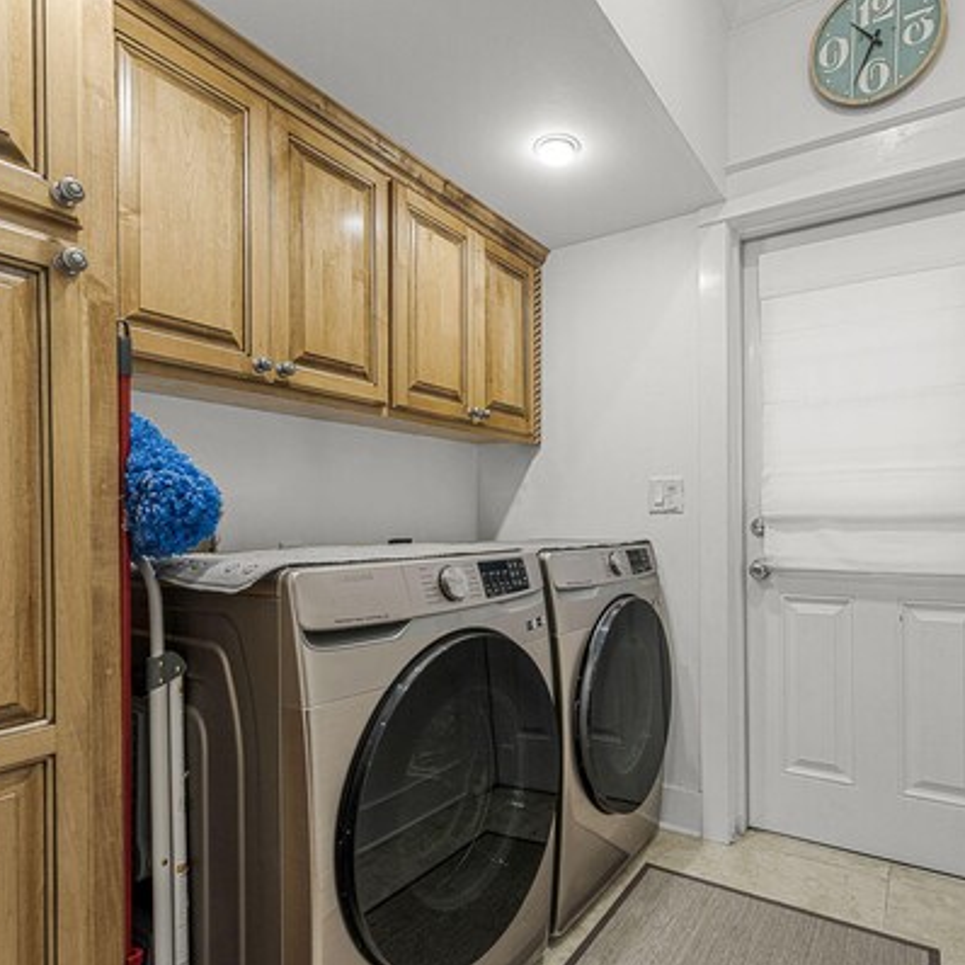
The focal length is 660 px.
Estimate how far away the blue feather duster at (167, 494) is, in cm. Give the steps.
Opposite edges: (139, 412), (139, 558)
True size ≈ 22.3 cm
Apparent size = 558 - 412 = 146 px
Depth = focal length × true size / apparent size = 660 × 22.3 / 146 = 100.8 cm
